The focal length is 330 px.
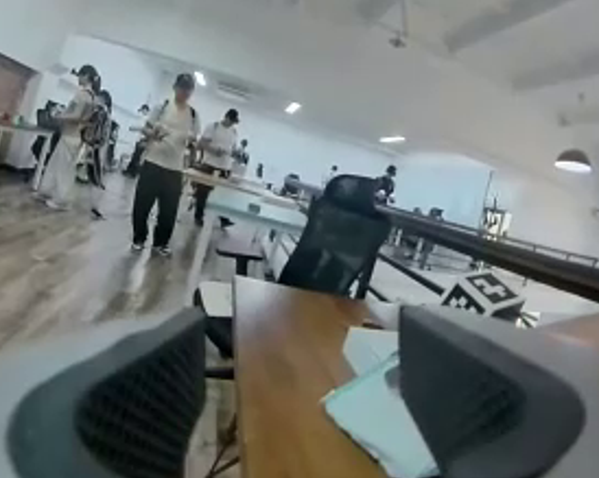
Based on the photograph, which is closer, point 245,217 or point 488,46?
point 245,217

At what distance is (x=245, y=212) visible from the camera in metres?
2.082

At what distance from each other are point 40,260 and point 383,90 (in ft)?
14.002

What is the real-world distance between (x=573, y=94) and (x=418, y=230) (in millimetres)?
4838

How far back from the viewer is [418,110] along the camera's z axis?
13.904 feet

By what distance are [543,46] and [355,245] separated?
428.9 centimetres

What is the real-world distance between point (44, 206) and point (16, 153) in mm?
1315

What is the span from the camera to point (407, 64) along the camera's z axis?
13.240 feet

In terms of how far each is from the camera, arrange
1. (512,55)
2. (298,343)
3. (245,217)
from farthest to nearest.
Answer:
(512,55), (245,217), (298,343)

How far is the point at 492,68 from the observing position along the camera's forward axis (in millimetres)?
4200

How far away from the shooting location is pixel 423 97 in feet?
13.751

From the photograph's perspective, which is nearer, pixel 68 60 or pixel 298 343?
pixel 298 343

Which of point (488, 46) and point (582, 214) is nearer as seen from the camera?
point (488, 46)

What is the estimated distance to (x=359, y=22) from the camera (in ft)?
12.410

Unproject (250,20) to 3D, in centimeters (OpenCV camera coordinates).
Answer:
(-65.9, -278.2, 357.1)

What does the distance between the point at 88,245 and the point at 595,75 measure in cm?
606.7

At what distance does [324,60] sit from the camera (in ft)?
12.718

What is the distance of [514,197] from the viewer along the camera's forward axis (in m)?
4.808

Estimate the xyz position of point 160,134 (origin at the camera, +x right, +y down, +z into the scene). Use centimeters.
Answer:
(-123.7, -88.1, 266.0)

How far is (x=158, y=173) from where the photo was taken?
280.2cm

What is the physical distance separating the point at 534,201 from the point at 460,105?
7.188ft

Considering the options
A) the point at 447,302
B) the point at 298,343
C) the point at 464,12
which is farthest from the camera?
the point at 464,12

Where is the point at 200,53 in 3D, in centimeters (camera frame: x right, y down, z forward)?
(-129.7, -230.6, 360.6)
